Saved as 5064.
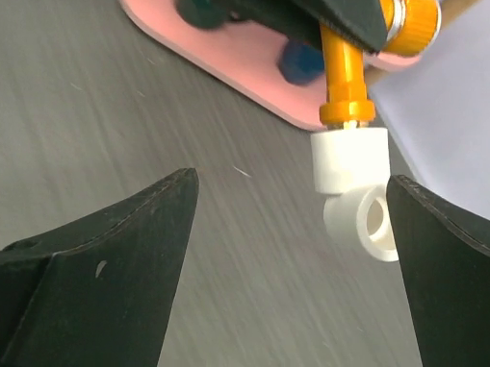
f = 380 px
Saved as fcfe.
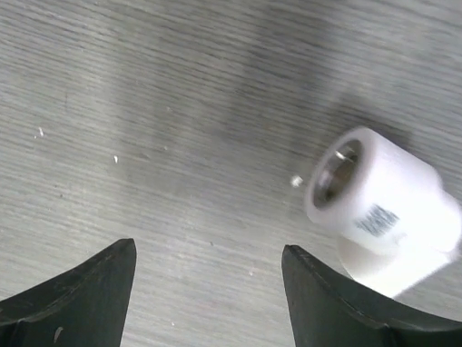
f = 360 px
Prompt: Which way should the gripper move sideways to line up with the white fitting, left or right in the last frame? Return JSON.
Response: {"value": "right"}

